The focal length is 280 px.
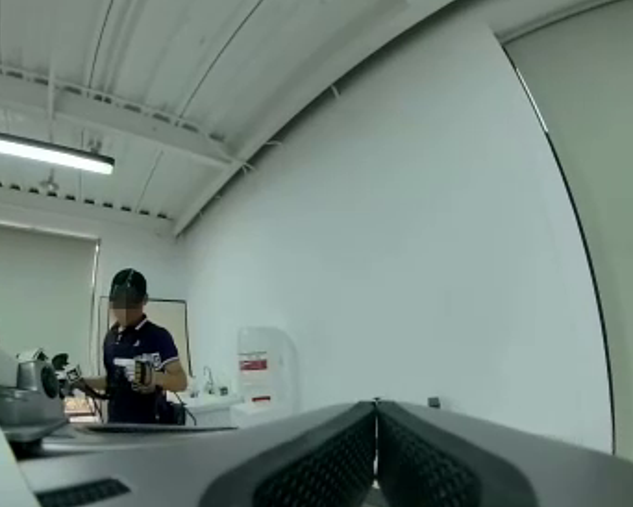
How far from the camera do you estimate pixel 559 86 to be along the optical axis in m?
0.83

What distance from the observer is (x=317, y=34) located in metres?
1.53

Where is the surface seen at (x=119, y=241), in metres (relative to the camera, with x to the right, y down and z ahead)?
(-2.768, -0.171, 3.641)

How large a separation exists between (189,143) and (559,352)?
2845 mm

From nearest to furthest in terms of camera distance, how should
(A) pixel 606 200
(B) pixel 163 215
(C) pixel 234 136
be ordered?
(A) pixel 606 200
(C) pixel 234 136
(B) pixel 163 215

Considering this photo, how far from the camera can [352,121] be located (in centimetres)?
159.2

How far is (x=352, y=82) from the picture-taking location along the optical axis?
5.476 feet

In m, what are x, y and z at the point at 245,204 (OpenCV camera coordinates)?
(-0.655, -0.444, 2.552)

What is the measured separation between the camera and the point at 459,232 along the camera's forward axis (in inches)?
38.70

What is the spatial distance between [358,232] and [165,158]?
2361 mm

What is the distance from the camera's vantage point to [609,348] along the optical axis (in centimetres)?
59.4

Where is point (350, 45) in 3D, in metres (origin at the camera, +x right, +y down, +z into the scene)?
(0.156, -1.243, 1.435)

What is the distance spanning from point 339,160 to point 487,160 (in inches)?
35.12

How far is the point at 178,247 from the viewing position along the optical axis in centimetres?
407.2

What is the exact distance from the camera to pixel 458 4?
111.1cm

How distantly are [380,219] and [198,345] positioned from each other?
8.870 ft

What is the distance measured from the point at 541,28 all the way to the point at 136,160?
11.483 feet

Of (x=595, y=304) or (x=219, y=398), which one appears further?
(x=219, y=398)

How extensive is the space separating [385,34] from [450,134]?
79.8 centimetres

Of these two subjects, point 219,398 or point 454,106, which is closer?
point 454,106

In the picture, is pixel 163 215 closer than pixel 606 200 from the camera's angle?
No

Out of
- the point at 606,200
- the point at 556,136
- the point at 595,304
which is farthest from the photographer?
the point at 556,136

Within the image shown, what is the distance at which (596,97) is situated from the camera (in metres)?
0.70
